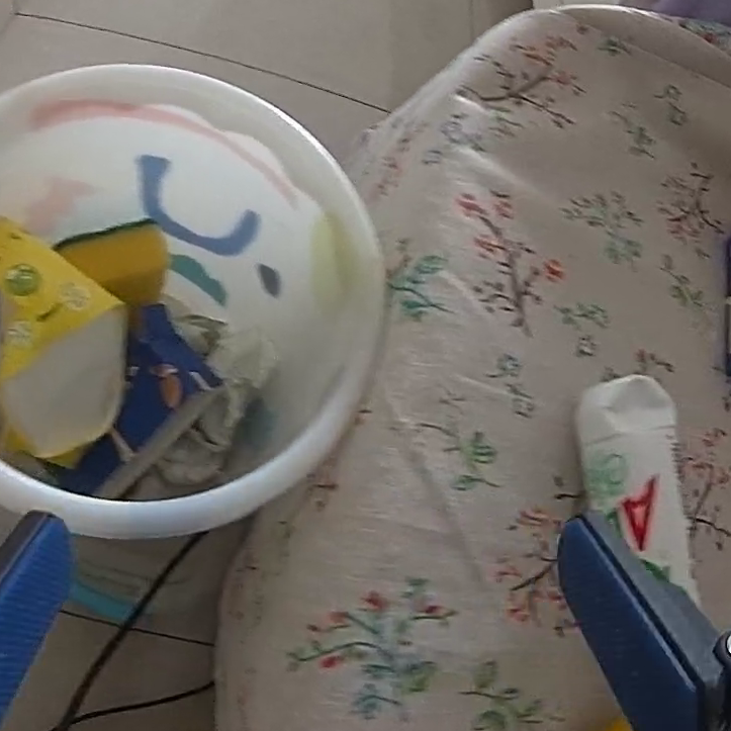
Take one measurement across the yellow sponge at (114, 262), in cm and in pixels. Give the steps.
Real size ≈ 4.1 cm
Edge pixels: (106, 229), (126, 304)
Apparent size = √((126 − 106)² + (304 − 229)²) = 78 px
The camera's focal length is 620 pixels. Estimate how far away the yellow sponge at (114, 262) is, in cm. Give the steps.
Distance from the camera = focal length × real size / apparent size = 620 × 4.1 / 78 = 32.6 cm
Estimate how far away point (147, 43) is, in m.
0.637
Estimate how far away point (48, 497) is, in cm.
17.2
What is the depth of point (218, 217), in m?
0.314
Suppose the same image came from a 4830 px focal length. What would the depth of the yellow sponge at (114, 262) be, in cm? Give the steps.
Distance from the camera = focal length × real size / apparent size = 4830 × 4.1 / 78 = 253.9 cm
